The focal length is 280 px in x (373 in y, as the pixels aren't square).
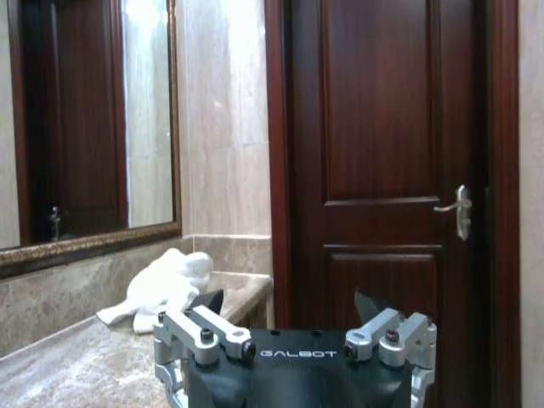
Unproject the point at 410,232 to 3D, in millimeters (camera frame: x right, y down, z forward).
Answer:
(530, 71, 1065)

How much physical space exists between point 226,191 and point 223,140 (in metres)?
0.166

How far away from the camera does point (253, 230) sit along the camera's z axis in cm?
116.1

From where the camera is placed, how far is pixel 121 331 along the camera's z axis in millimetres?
712

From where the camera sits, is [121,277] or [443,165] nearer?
[121,277]

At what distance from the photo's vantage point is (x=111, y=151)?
1.433 meters

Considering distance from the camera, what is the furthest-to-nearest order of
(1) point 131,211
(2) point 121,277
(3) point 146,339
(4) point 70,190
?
(4) point 70,190
(1) point 131,211
(2) point 121,277
(3) point 146,339

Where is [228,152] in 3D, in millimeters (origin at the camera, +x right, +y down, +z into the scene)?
(-196, -179, 1196)

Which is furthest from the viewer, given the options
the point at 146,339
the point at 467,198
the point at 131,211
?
the point at 131,211

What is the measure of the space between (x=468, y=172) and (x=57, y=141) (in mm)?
2004

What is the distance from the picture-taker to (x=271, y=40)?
3.580 ft

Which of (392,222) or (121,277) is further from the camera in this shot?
(392,222)

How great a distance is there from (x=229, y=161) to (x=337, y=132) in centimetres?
46.3

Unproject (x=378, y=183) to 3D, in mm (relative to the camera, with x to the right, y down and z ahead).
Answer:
(416, -73, 1096)

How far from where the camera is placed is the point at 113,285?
84.6 centimetres

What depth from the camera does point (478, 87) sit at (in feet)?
3.109

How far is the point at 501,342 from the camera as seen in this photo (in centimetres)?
88.4

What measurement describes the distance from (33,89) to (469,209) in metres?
2.145

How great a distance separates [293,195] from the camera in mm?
1172

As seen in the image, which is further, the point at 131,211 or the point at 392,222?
the point at 131,211

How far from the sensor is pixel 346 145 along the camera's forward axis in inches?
44.42

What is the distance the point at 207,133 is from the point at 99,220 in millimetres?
718

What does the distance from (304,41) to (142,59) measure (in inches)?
30.08
